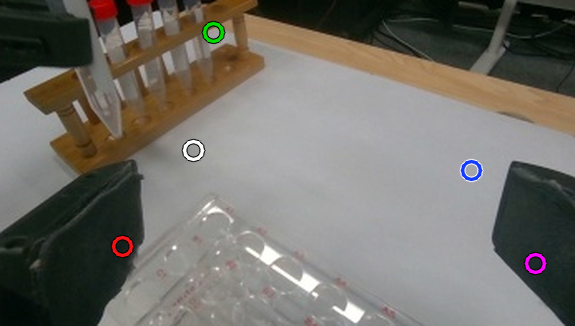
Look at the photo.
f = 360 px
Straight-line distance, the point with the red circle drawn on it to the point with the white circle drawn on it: 0.273m.
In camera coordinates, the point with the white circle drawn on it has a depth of 0.344m.
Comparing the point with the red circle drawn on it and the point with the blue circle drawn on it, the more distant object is the point with the blue circle drawn on it.
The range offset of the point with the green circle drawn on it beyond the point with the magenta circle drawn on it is 0.449m.
